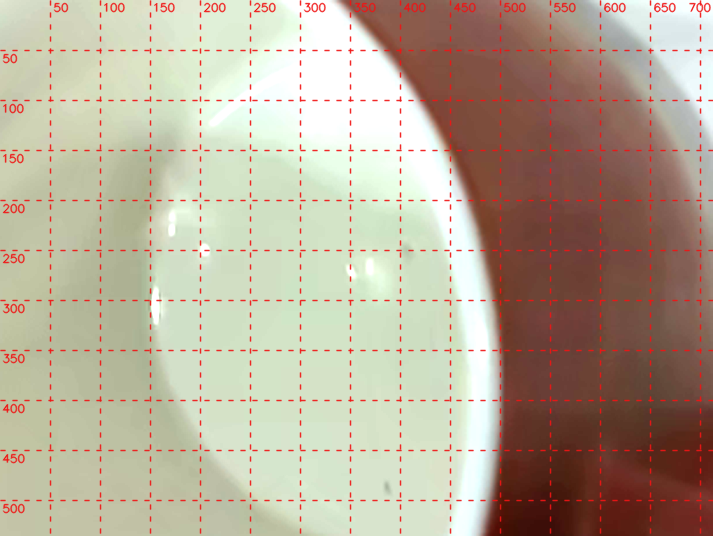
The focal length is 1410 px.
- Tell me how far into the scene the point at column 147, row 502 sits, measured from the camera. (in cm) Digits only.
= 19.3
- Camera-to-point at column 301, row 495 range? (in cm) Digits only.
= 19.9
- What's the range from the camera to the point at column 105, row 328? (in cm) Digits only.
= 19.8
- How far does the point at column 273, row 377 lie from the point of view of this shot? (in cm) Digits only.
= 20.0
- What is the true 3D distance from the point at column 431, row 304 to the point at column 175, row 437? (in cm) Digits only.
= 4.3
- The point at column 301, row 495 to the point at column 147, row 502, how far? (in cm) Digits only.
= 2.2
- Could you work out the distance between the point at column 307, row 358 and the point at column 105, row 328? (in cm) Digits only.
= 2.9
